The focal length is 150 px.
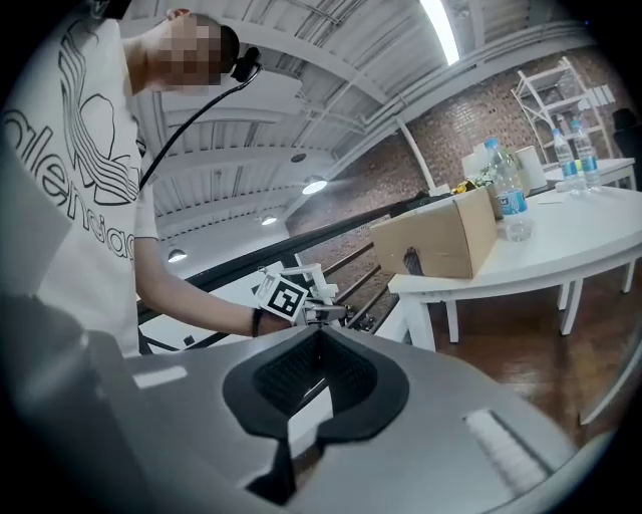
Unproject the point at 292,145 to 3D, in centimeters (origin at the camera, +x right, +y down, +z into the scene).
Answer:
(-56.1, -207.7, 251.7)

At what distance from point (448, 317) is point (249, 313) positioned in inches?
39.88

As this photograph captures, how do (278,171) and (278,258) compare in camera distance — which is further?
(278,171)

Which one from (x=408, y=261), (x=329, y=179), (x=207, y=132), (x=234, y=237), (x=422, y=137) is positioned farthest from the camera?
(x=234, y=237)

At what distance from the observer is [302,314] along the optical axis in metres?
0.28

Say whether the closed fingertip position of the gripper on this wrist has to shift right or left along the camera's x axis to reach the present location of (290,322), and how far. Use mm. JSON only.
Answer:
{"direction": "left", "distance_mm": 53}

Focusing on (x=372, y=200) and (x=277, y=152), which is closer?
(x=277, y=152)

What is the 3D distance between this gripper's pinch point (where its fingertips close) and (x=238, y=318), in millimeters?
234

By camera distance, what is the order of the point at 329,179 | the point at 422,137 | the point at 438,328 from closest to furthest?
the point at 438,328 < the point at 422,137 < the point at 329,179

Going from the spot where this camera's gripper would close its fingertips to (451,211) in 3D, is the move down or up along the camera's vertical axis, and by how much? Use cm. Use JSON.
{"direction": "up", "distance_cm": 11.7}

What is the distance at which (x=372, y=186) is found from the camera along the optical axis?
3.09 m

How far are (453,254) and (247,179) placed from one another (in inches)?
145.31

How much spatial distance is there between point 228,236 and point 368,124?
472.2cm

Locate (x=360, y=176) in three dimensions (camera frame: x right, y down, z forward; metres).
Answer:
(0.891, -1.770, 3.196)

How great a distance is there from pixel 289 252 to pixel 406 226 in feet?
1.59

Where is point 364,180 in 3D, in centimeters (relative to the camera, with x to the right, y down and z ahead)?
(97.3, -166.2, 317.4)

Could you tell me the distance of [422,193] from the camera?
0.92m

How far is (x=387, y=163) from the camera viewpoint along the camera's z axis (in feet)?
8.76

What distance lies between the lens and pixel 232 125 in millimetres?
1529

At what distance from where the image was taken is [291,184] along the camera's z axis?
398.8 centimetres

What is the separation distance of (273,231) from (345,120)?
4100mm

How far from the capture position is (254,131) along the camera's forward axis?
1807mm

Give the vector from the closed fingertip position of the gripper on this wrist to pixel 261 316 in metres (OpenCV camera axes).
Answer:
(-0.112, 0.072, 0.168)

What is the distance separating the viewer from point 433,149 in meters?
1.97

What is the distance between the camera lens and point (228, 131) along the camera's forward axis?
1.57m

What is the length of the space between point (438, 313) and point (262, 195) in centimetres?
440.8

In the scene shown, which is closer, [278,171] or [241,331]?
[241,331]
